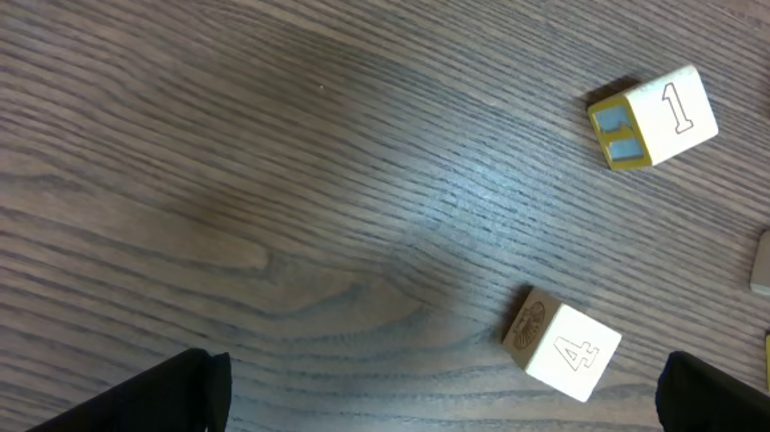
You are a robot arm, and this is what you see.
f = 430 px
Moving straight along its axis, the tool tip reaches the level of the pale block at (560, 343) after 55 millimetres.
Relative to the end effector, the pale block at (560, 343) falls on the right.
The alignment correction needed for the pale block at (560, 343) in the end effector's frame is 51 millimetres right and 40 millimetres down.
